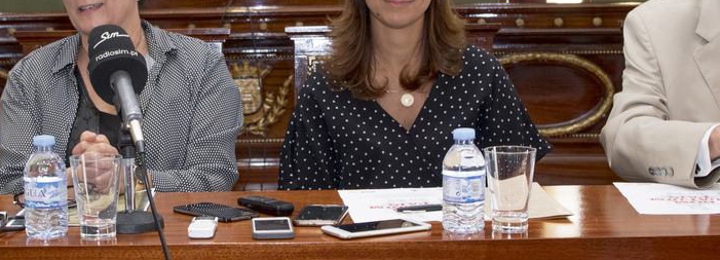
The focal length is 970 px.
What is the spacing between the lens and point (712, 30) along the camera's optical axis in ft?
6.17

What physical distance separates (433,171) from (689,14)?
57 centimetres

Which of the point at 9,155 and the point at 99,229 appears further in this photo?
the point at 9,155

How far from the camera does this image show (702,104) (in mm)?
1878

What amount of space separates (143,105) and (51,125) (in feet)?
0.60

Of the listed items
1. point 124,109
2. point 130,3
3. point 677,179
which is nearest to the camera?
point 124,109

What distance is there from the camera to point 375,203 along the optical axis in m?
1.48

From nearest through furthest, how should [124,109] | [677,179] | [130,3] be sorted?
[124,109]
[677,179]
[130,3]

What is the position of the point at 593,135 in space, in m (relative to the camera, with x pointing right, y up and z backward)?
(0.93, -0.02, -4.09)

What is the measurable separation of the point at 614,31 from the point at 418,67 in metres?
2.22

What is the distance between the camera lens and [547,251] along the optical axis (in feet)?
4.05

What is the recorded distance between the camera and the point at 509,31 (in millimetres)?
4013

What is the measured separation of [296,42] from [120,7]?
24.5 inches

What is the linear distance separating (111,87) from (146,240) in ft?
0.67

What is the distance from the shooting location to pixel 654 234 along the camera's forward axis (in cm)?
127

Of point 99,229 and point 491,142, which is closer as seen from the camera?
point 99,229

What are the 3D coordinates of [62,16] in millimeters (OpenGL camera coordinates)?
(-1253, 473, -3978)

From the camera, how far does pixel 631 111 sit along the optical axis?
1.85 metres

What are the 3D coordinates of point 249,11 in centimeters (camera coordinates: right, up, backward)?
(-44, 47, -384)

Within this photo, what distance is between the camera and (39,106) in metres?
1.89

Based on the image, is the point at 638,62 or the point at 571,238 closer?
the point at 571,238

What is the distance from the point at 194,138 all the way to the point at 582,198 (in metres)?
0.77

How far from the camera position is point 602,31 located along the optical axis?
3.96m
